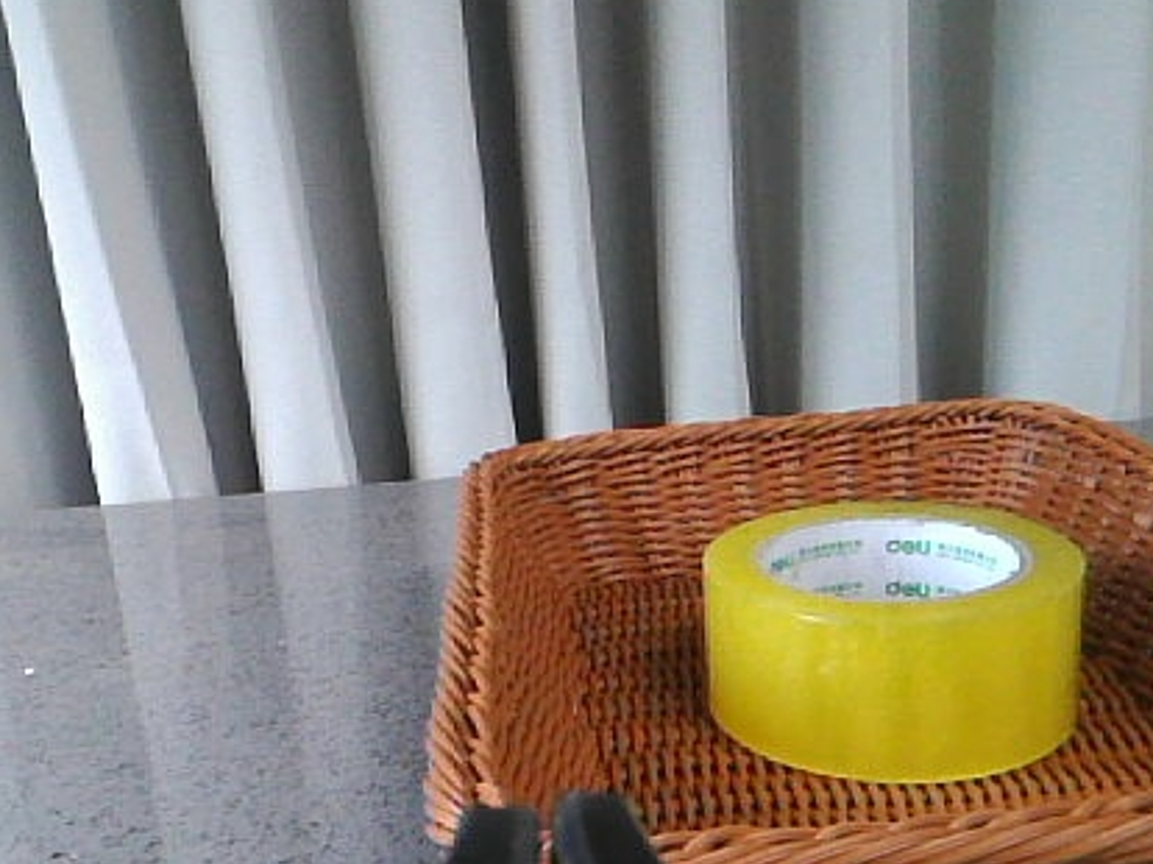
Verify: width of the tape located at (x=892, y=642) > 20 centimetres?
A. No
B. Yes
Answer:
A.
